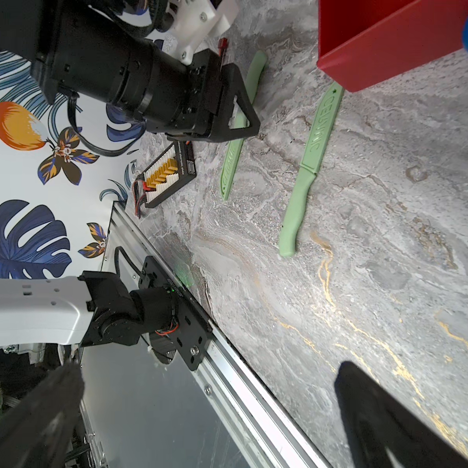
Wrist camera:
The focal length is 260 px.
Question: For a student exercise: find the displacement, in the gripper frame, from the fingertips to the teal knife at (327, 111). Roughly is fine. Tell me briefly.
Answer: 4 inches to the right, 3 inches up and 8 inches forward, gripper frame.

